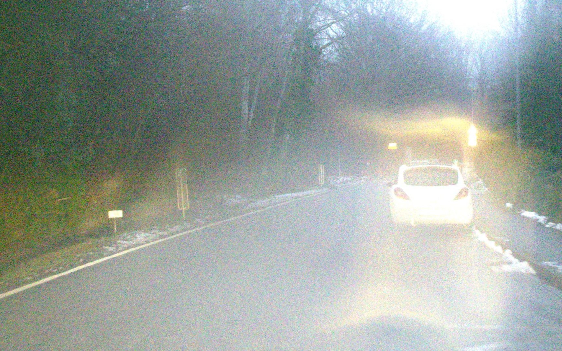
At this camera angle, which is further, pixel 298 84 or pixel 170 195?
pixel 298 84

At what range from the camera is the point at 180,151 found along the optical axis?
3840 cm

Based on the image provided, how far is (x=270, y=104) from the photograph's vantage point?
54.6 m

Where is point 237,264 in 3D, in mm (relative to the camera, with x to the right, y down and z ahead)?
(-647, 1298, 16198)

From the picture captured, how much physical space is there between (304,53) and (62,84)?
137ft

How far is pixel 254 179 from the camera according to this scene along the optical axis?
5182 centimetres

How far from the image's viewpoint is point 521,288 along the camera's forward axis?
1335 cm

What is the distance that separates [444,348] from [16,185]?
1340 centimetres

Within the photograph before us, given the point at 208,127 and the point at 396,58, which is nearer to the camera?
the point at 208,127

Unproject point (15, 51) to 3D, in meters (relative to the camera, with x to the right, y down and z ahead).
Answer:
(-4.42, -2.05, 18.34)

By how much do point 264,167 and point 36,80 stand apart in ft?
104

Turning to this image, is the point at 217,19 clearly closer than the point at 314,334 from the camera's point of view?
No

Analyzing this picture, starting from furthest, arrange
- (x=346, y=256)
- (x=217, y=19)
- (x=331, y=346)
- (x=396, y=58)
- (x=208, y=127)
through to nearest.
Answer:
(x=396, y=58) > (x=208, y=127) > (x=217, y=19) > (x=346, y=256) > (x=331, y=346)

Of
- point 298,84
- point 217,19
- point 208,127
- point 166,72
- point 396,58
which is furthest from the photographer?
point 298,84

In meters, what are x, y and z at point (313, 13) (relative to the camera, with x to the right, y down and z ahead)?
(1.47, -7.37, 50.34)

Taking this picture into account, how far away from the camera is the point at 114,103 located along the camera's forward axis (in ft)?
90.2

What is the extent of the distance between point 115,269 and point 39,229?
8010 mm

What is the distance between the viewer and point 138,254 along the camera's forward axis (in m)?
18.3

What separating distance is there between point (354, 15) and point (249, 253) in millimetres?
33479

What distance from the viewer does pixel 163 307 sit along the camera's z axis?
11263mm

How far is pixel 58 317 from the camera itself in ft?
35.0

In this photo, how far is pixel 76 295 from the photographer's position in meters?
12.4

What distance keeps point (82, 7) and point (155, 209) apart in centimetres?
1040
